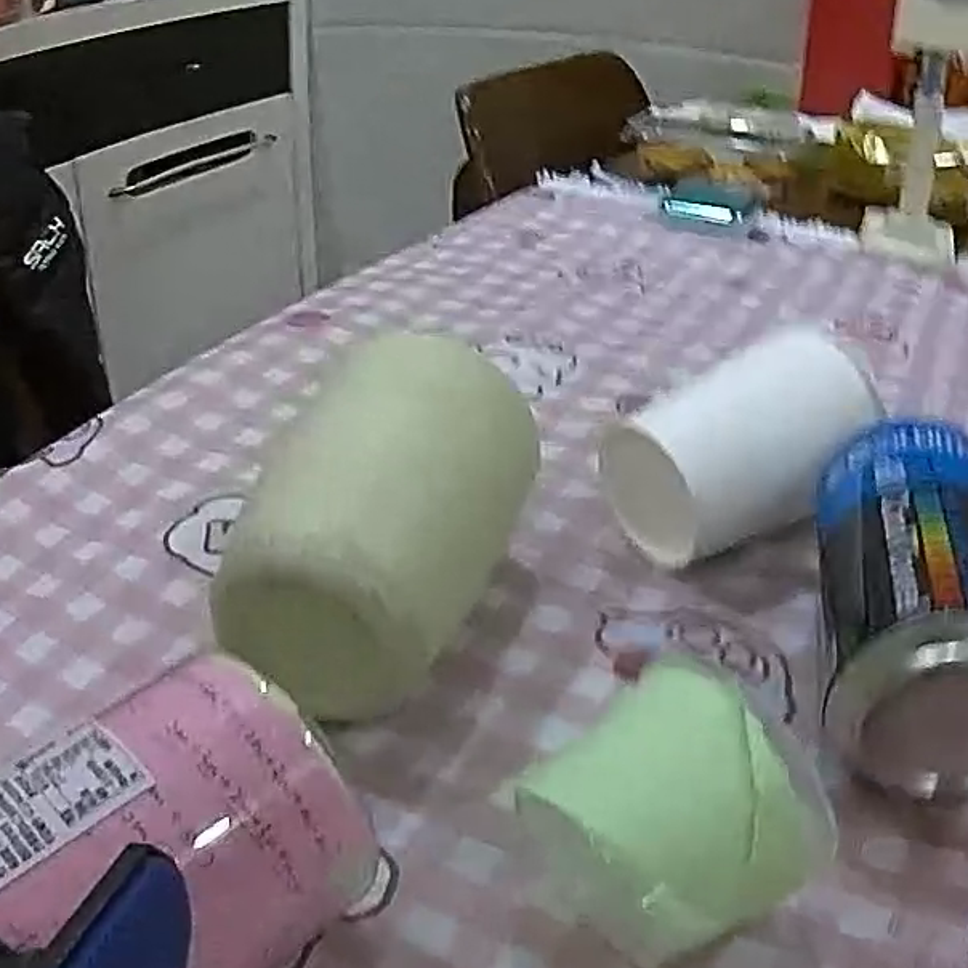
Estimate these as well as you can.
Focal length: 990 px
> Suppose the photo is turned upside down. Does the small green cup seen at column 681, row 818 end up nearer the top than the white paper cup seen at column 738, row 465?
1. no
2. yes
2.
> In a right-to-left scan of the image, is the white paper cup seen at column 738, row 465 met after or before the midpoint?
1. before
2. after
1.
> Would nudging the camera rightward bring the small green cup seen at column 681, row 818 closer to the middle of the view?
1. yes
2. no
1.
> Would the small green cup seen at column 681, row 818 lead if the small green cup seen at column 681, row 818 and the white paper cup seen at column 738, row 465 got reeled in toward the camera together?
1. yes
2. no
1.
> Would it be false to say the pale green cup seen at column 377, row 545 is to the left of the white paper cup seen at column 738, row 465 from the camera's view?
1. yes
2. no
2.
